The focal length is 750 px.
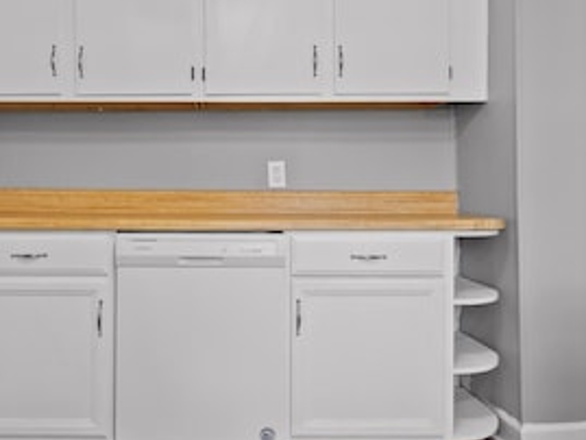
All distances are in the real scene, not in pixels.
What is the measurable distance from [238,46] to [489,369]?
1520 mm

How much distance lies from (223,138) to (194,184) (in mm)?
232

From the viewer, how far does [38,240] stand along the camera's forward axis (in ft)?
8.42

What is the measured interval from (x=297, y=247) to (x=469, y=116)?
1041mm

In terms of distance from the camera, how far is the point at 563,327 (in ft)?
9.21

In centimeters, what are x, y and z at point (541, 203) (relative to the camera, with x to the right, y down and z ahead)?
(87, -6, 277)

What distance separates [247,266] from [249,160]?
2.47ft

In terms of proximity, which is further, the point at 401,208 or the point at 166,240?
the point at 401,208

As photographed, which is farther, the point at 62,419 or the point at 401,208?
the point at 401,208

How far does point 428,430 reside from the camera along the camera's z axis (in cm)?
272

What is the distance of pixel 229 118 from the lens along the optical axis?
10.6ft

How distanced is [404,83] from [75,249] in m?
1.40

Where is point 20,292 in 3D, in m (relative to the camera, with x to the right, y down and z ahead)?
(-0.95, 0.25, 2.56)

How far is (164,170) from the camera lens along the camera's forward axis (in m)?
3.21

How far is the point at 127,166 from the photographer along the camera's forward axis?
10.5ft

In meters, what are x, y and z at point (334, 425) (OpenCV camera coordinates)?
(0.14, 0.71, 2.69)

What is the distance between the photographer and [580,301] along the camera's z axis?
9.20 feet

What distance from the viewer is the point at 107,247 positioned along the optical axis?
8.48ft

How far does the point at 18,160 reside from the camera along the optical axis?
123 inches

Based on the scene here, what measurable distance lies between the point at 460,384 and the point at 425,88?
1.26 meters

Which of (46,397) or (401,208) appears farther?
(401,208)
